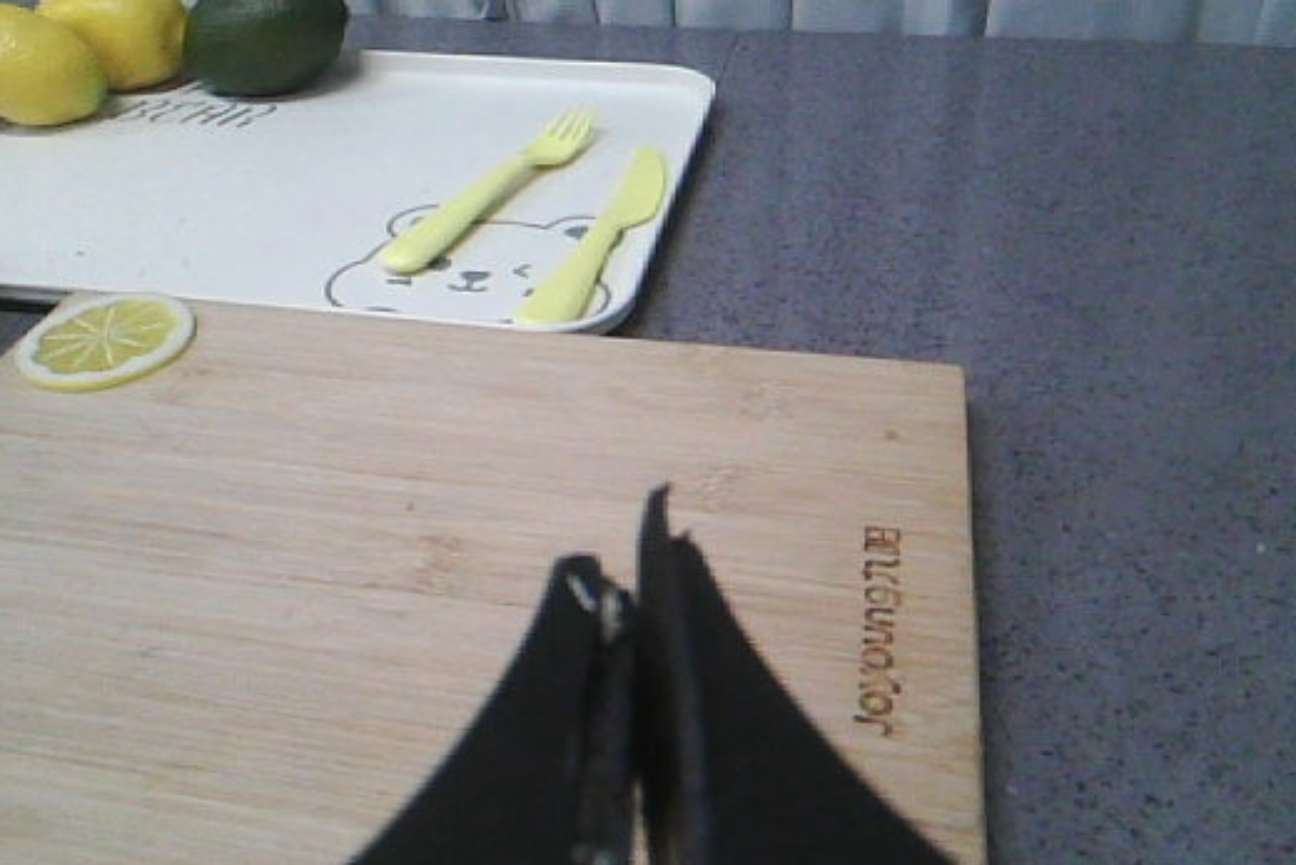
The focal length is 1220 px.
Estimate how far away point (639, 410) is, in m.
0.391
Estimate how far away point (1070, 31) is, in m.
0.697
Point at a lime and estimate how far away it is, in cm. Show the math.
Position in the image: (262, 31)
Endpoints: (188, 29), (345, 29)
Span in pixels = 345 - 188 = 157 px
Real span ~ 8.0 cm
Depth = focal length * real span / span in pixels = 1220 * 8.0 / 157 = 62.2 cm
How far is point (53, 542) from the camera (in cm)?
35.1
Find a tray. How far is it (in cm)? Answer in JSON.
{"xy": [185, 193], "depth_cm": 56.8}
